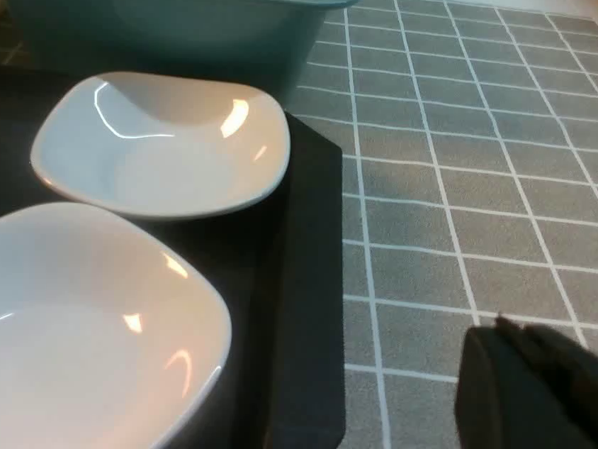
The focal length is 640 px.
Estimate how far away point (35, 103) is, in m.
0.403
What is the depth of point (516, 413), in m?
0.088
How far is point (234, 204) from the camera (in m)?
0.295
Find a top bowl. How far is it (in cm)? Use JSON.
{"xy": [159, 146], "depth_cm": 37.0}
